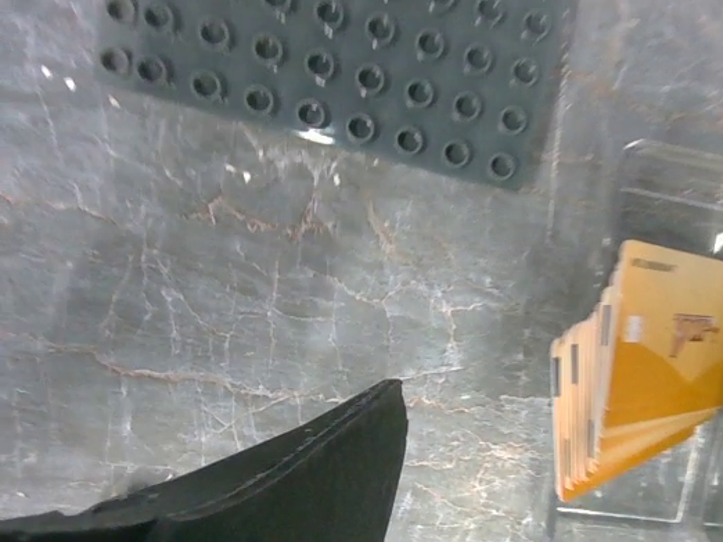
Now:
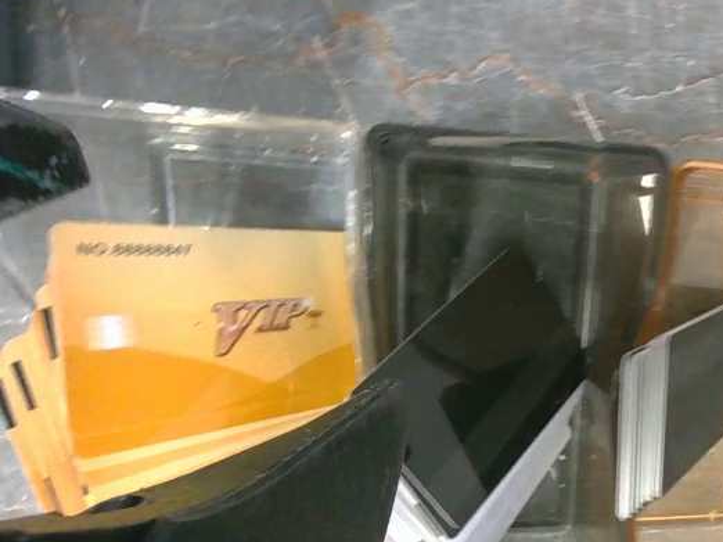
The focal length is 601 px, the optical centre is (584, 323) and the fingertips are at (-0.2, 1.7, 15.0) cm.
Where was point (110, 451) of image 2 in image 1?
[616, 424]
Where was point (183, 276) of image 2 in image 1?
[669, 290]
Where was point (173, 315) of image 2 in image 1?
[659, 320]
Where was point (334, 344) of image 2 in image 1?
[720, 357]
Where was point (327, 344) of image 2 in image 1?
[717, 356]
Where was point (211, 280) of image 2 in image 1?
[680, 295]
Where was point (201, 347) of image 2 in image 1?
[665, 348]
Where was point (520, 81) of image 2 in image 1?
out of view
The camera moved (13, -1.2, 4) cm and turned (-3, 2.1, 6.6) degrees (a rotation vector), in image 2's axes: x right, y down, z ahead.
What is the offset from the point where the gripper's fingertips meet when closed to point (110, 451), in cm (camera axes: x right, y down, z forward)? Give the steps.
In image 1: (616, 424)
Lens distortion: small
With the camera's turn undone = (616, 424) rotated by (3, -2.1, -6.6) degrees = (603, 389)
Shift in x = 603 − 110 = 493 px
Pixels from centre = 603 − 584 = 19 px
Depth = (focal length × move right − pixels from centre × move ahead) ÷ shift = (601 × 13 − 19 × 4) ÷ 493 = (7813 − 76) ÷ 493 = 7737 ÷ 493 = 15.7 cm
Right of the camera = (x − centre x) × depth ÷ focal length = (110 − 584) × 15.7 ÷ 601 = -12.4 cm
Down from the camera = (y − centre y) × depth ÷ focal length = (451 − 323) × 15.7 ÷ 601 = 3.3 cm
Offset = (right, down, depth) − fingertips = (-12.4, 3.3, 15.7) − (-0.2, 1.7, 15.0) = (-12.2, 1.6, 0.7) cm
Between the fingers? no
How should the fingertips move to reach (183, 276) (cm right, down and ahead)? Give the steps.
In image 1: (669, 290)
Lens distortion: small
With the camera's turn undone = (669, 290) rotated by (3, -2.1, -6.6) degrees = (641, 250)
Shift in x = 641 − 183 = 458 px
Pixels from centre = 641 − 584 = 57 px
Depth = (focal length × move right − pixels from centre × move ahead) ÷ shift = (601 × 13 − 57 × 4) ÷ 458 = (7813 − 228) ÷ 458 = 7585 ÷ 458 = 16.6 cm
Right of the camera = (x − centre x) × depth ÷ focal length = (183 − 584) × 16.6 ÷ 601 = -11.1 cm
Down from the camera = (y − centre y) × depth ÷ focal length = (276 − 323) × 16.6 ÷ 601 = -1.3 cm
Offset = (right, down, depth) − fingertips = (-11.1, -1.3, 16.6) − (-0.2, 1.7, 15.0) = (-10.9, -3.0, 1.6) cm
Between the fingers? no
